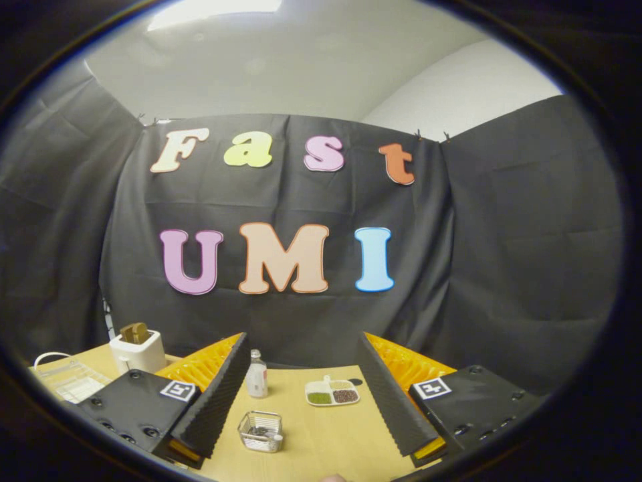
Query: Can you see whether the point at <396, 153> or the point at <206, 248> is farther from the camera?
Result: point at <396, 153>
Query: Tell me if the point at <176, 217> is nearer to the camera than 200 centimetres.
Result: Yes.
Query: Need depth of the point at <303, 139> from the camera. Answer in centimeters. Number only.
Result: 102.3
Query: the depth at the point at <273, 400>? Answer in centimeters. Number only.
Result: 47.1
